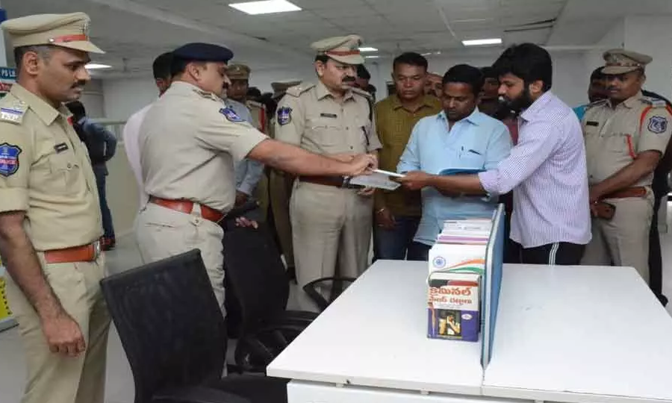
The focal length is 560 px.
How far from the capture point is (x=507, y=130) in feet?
9.02

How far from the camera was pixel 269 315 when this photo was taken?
2.40 meters

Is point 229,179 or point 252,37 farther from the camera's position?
point 252,37

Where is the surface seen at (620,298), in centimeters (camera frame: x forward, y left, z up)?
(190, -96, -33)

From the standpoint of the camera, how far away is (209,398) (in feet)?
4.96

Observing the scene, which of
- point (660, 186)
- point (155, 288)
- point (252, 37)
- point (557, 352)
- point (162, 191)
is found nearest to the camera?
point (557, 352)

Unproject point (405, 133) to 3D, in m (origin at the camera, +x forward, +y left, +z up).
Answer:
(3.43, -0.42, 0.41)

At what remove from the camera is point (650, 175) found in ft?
10.5

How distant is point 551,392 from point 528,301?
654 millimetres

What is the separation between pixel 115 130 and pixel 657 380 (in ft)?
25.4

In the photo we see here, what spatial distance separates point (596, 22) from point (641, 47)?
95 centimetres

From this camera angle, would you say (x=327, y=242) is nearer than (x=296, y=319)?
No

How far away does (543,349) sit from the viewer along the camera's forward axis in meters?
1.50

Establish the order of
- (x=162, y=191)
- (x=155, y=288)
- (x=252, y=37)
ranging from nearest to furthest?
(x=155, y=288) → (x=162, y=191) → (x=252, y=37)

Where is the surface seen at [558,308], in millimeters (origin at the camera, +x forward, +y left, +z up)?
(1821, -720, -347)

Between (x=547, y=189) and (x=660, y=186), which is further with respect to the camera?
(x=660, y=186)

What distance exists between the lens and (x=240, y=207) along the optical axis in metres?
3.41

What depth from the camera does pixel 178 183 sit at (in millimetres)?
2213

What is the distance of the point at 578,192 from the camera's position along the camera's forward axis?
2444 millimetres

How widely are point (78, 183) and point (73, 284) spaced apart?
33 centimetres

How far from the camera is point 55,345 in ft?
5.53

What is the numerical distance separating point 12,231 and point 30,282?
6.2 inches

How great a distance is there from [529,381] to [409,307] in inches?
23.0
